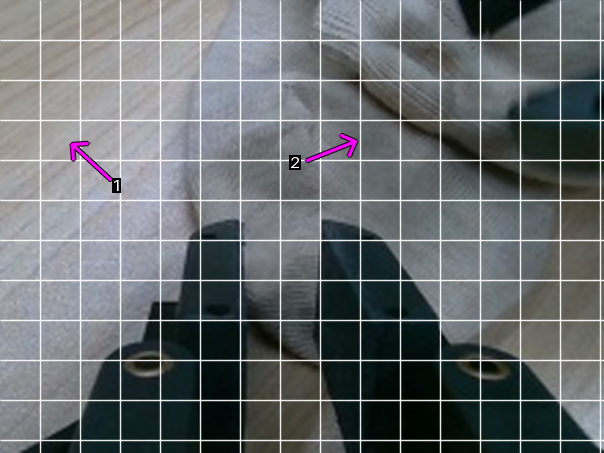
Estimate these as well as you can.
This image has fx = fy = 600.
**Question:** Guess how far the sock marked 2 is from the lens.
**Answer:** 131 millimetres from the camera.

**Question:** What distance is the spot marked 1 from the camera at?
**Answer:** Roughly 128 millimetres.

